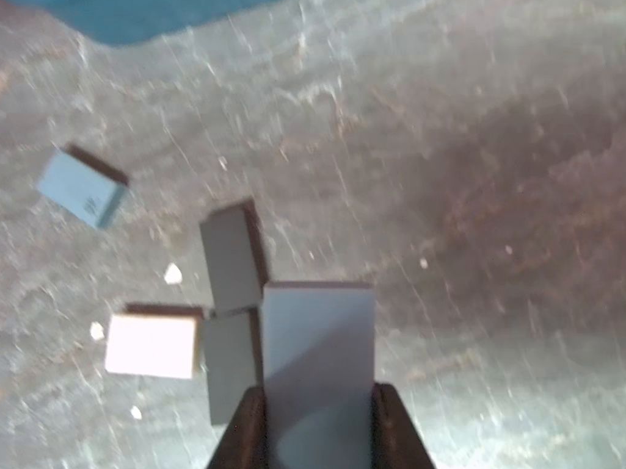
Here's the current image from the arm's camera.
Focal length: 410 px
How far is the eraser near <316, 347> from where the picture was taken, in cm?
9.3 cm
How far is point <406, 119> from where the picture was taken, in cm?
20.2 cm
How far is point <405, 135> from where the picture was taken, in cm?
20.1 cm
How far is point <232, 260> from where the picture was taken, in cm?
20.3 cm
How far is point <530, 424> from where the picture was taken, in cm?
18.1 cm
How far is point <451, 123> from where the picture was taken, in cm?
19.7 cm
